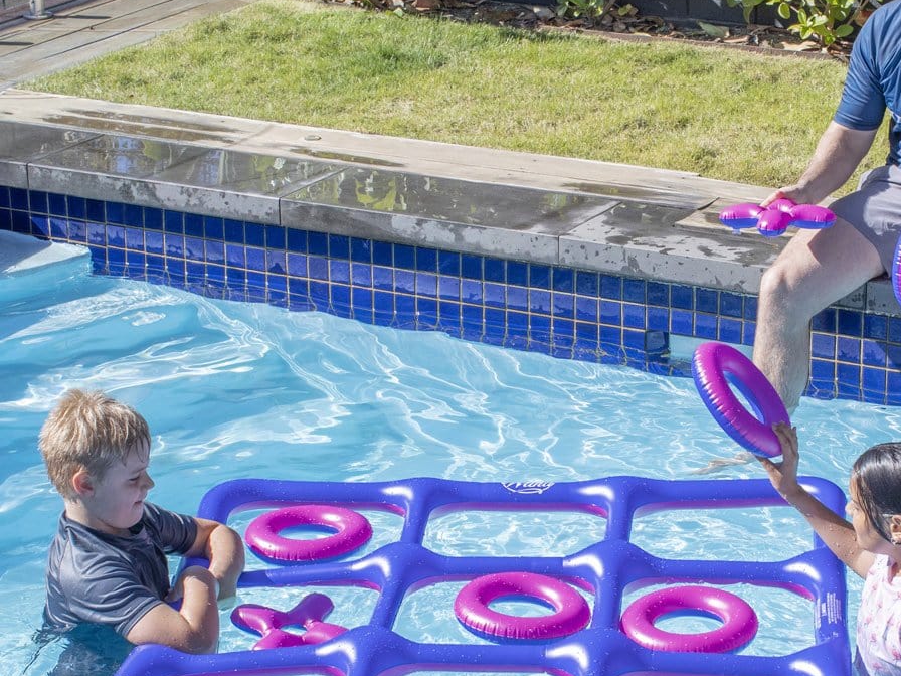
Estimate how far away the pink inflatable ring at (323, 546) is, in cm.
435.5
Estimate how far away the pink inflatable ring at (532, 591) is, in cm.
396.3
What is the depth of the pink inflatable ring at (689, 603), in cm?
391.8
